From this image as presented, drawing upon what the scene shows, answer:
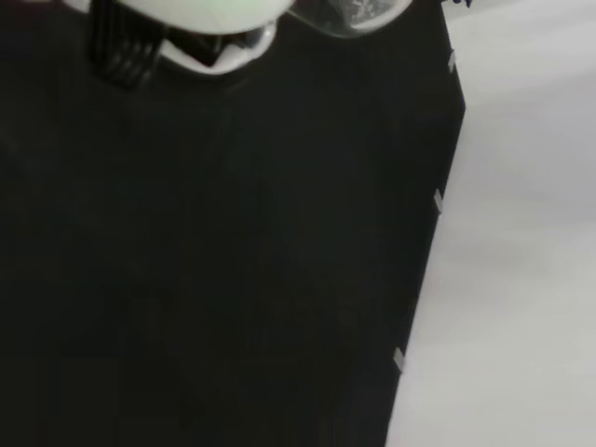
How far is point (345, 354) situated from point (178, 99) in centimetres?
38.0

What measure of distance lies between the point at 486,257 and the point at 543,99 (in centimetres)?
32.3

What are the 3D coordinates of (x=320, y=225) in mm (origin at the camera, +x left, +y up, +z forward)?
(-22, -2, 614)

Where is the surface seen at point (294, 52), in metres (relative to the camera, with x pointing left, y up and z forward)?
(0.006, 0.168, 0.558)

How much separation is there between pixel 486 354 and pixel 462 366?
1.45 inches

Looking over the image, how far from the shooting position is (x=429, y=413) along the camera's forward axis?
779mm

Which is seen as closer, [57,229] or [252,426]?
[57,229]

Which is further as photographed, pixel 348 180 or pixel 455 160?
pixel 455 160

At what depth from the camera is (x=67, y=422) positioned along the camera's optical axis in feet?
1.13

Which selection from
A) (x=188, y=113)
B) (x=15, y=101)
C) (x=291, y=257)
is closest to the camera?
(x=15, y=101)

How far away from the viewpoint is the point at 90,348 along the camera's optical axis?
14.08 inches

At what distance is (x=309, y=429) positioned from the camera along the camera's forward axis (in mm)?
598

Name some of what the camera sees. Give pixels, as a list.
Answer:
- weighing funnel (358,12)

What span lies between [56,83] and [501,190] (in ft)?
2.51

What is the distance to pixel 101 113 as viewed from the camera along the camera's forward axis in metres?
0.36

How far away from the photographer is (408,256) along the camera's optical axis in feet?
2.79

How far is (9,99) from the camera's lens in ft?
1.01

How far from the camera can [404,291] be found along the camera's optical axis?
0.84m
